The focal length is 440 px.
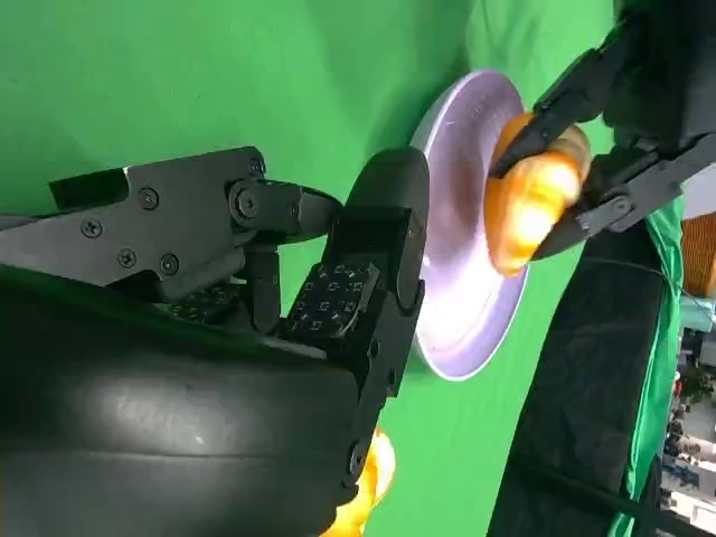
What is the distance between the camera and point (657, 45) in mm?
180

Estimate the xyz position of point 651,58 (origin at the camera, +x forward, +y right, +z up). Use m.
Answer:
(0.187, 0.126, 0.092)

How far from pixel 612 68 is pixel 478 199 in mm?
104

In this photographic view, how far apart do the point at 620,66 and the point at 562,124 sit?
3.2 cm

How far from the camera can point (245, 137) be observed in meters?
0.151

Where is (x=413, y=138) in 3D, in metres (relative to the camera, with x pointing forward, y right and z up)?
(0.217, 0.027, 0.067)

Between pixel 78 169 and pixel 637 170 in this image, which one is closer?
pixel 78 169

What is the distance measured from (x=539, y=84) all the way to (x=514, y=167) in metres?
0.183

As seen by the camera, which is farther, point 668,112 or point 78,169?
point 668,112

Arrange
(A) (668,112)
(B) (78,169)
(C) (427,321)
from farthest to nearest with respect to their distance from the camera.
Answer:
(C) (427,321) > (A) (668,112) > (B) (78,169)

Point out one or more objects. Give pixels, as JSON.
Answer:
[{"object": "plate", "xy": [459, 235]}]

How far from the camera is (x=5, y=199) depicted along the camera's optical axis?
10.5cm

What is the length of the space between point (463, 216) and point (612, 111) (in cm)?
9.4

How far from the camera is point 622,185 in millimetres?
207

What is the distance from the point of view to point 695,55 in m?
0.168

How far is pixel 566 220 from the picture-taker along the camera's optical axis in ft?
0.714

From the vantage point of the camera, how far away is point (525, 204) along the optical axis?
212mm

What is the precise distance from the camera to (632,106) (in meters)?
0.201
